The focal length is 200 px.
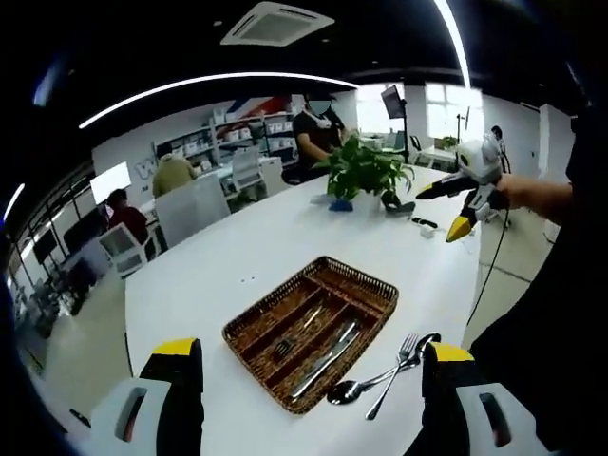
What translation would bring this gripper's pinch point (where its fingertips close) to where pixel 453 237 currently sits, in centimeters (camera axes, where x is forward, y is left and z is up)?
(12.7, -21.2, 6.2)

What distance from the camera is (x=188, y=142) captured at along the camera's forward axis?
3.623 metres

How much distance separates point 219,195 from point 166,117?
4348 mm

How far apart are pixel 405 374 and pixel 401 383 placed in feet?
0.066

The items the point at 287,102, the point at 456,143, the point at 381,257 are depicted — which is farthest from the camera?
the point at 287,102

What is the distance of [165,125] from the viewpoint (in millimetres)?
3068

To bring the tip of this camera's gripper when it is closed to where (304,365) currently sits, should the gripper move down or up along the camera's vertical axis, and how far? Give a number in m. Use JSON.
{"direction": "down", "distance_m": 0.191}

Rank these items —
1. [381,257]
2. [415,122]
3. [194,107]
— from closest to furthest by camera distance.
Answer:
[381,257] → [194,107] → [415,122]

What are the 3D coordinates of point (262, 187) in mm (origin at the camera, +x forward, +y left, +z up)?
(3000, 829, 915)

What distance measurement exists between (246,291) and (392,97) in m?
2.170

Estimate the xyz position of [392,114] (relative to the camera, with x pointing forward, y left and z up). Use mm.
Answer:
(1749, -857, 1449)

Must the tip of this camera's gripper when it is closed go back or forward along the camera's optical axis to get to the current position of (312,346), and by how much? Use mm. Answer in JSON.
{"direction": "forward", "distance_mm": 248}

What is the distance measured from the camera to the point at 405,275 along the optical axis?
21.14 inches

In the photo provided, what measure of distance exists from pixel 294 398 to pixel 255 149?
2.932m

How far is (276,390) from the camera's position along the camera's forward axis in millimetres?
308

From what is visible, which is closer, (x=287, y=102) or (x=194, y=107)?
(x=194, y=107)

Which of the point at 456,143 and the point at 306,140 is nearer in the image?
the point at 306,140

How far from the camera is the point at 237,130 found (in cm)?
424.0

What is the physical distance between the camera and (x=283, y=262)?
2.155ft

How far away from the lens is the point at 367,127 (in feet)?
16.443

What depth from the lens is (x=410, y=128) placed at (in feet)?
13.864

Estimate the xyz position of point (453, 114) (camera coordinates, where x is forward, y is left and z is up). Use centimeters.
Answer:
(317.7, -333.4, 316.0)

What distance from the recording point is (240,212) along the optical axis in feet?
3.629

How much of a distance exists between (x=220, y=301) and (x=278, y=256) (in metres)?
0.253

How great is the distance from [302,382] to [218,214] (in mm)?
1091

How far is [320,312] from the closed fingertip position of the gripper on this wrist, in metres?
0.360

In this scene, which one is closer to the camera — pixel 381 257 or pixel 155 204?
pixel 381 257
